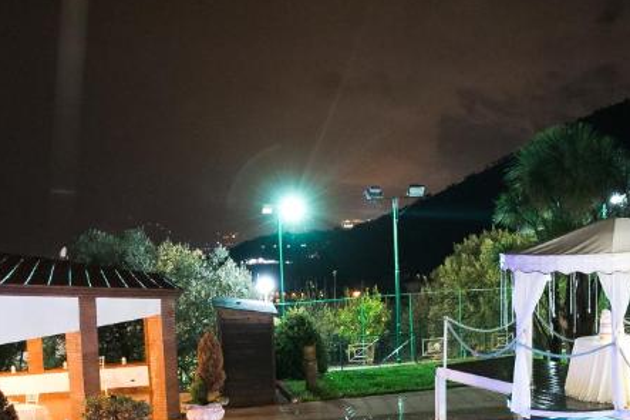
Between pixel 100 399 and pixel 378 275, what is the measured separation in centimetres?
5778

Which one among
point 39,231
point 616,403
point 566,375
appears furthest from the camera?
point 39,231

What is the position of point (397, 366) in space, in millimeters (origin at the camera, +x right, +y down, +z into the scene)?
(1979, 3763, 20151)

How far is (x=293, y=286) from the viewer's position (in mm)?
78375

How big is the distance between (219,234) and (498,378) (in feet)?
48.6

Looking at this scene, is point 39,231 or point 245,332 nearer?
point 245,332

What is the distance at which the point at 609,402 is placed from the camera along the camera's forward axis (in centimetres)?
1286

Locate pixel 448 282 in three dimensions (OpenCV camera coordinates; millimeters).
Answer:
(4376, 2376, 27522)

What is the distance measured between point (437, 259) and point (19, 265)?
56.8m

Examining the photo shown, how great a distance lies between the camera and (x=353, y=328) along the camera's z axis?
21.5 meters

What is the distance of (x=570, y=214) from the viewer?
22.6 m

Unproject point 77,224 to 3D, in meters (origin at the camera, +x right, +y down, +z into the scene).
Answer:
(-8.42, 0.64, 32.32)

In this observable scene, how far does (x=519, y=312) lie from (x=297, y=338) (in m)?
6.30

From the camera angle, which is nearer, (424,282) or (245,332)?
(245,332)

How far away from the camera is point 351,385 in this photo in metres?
17.9

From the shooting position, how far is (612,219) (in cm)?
1349

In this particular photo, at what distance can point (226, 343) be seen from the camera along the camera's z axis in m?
16.5

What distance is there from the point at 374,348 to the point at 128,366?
248 inches

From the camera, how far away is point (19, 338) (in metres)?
13.4

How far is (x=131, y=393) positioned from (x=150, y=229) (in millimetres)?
13951

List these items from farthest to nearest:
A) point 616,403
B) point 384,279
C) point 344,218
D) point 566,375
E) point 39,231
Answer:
point 384,279 → point 39,231 → point 344,218 → point 566,375 → point 616,403

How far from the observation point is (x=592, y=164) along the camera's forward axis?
72.7 ft
